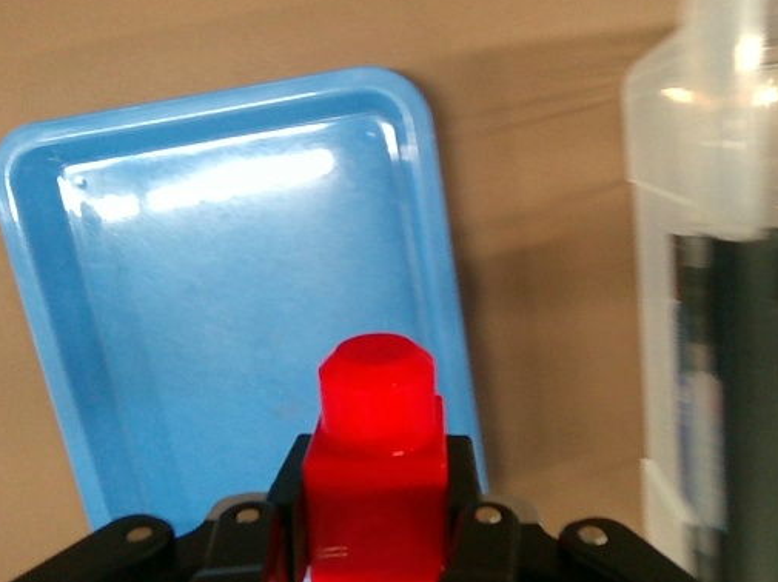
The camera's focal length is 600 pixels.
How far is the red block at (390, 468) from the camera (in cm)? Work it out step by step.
True size ≈ 3.2 cm
Edge pixels: (302, 468), (449, 468)
Apparent size = 449 − 302 = 147 px
Distance from the camera = focal length × true size ÷ apparent size = 600 × 3.2 ÷ 147 = 13.1 cm
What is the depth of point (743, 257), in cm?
20.0
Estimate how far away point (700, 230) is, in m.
0.21
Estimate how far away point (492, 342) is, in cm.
39.3
